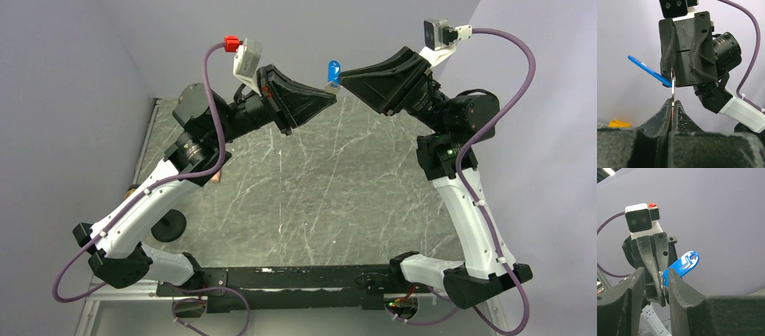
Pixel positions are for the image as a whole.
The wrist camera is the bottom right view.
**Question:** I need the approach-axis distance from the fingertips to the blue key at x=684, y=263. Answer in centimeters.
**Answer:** ~1.0 cm

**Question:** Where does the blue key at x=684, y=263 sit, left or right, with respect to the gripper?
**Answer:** right

